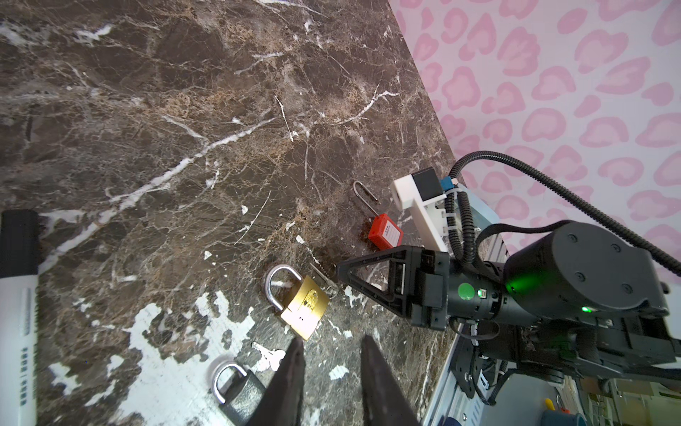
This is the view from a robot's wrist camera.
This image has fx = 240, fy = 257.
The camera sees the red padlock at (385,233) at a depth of 0.332 m.
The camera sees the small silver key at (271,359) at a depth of 0.228 m.
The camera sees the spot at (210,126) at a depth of 0.236 m.
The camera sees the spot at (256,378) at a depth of 0.210 m.
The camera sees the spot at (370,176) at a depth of 0.368 m.
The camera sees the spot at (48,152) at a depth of 0.165 m.
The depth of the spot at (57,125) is 0.170 m.
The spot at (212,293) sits 0.208 m from the camera.
